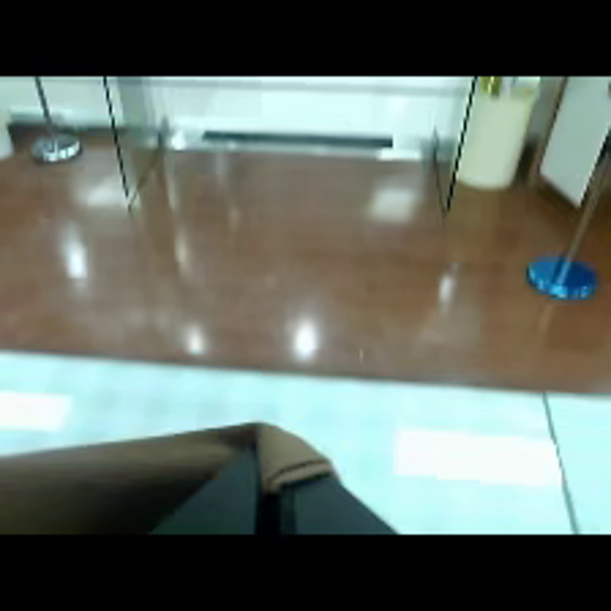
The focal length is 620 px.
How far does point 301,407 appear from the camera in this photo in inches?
35.25

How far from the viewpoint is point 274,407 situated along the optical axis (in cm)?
89.6

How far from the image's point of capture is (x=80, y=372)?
3.122 feet

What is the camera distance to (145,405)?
90.3 centimetres

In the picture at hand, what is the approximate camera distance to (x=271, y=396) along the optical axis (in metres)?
0.911
